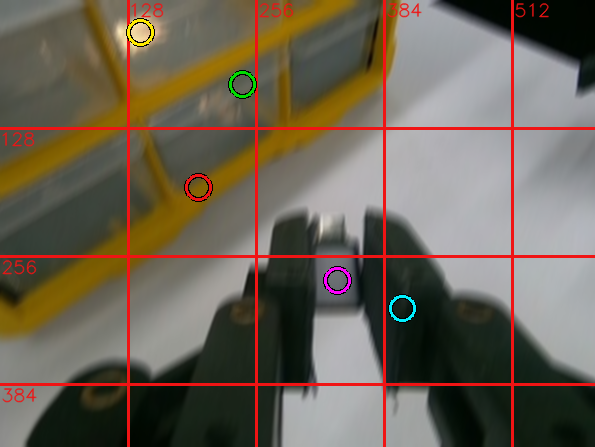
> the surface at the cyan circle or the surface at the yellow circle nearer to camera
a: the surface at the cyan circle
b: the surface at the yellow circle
a
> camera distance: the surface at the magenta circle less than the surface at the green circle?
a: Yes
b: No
a
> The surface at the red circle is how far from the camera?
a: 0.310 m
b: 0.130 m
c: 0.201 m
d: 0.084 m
a
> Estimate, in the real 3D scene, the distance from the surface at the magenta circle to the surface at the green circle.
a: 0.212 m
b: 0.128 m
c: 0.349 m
a
